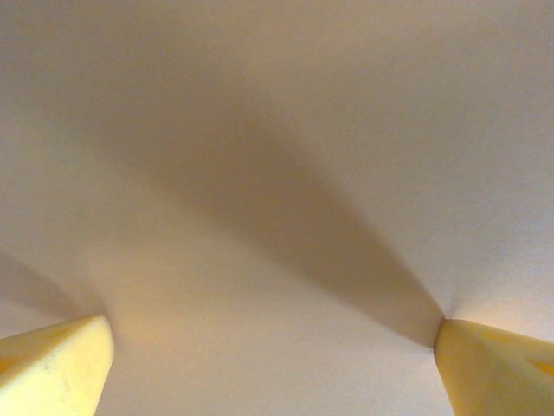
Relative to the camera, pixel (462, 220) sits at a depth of 8.1 centimetres.
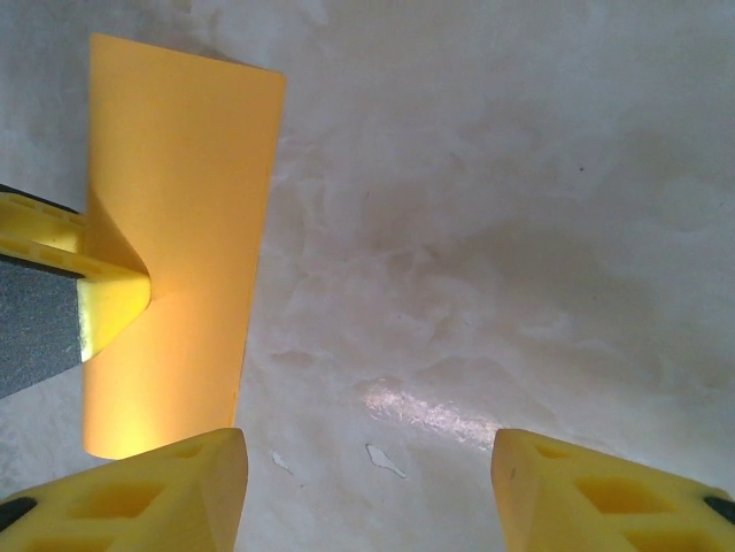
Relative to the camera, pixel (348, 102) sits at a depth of 13.9 centimetres.
